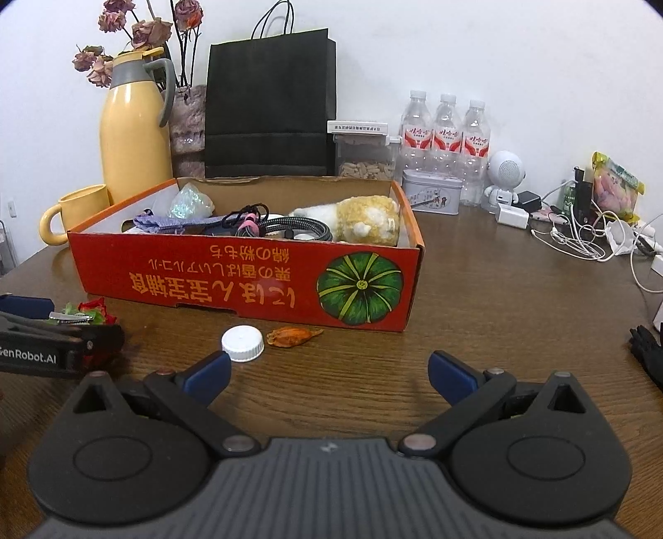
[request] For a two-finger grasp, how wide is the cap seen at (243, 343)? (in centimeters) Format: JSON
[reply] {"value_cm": 3.0}
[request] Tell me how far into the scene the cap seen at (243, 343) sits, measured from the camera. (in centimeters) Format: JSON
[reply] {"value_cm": 20.1}
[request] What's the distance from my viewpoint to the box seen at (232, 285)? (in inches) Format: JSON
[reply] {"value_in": 8.8}
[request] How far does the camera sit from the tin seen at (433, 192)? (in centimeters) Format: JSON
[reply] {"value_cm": 50.6}
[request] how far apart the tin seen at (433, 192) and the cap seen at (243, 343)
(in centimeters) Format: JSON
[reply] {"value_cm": 43.2}
